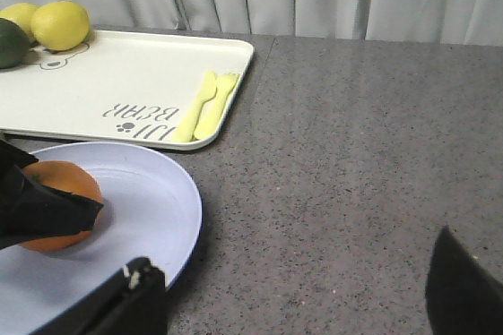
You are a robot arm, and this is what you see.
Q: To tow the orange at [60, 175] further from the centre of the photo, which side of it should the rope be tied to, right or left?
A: Left
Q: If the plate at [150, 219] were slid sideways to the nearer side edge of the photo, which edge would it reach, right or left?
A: Left
